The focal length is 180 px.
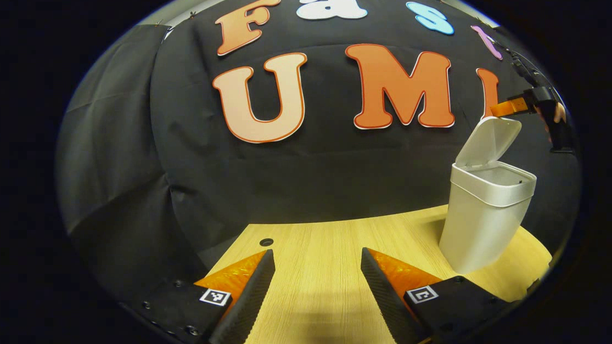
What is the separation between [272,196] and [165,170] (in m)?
0.40

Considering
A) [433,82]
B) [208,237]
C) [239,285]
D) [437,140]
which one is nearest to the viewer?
[239,285]

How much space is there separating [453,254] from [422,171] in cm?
33.1

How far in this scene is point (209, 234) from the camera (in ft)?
1.96

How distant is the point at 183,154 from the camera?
19.59 inches

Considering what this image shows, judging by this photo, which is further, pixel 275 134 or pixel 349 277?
pixel 275 134

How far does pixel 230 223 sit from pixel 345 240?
0.46 meters

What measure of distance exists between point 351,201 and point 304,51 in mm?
572

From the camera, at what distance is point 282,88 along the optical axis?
448mm

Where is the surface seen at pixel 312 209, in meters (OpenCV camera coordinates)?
(0.021, 0.152, 0.617)

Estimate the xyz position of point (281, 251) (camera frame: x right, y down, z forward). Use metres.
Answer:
(-0.083, 0.298, 0.525)

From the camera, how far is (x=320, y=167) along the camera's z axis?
21.31 inches

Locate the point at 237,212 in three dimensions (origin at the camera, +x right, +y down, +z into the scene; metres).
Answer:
(-0.275, 0.180, 0.652)

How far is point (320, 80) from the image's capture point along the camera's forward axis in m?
0.43

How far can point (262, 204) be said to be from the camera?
0.63 metres

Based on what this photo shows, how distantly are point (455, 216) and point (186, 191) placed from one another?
83.8 centimetres

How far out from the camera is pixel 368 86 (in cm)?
41.5

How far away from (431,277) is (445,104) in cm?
58.7

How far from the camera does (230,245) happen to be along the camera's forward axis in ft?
2.13

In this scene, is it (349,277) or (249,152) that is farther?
(249,152)

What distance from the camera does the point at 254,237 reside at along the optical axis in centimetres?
61.6

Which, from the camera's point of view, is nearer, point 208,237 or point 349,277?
point 349,277

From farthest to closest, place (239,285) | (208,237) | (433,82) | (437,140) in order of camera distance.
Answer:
(208,237), (437,140), (433,82), (239,285)
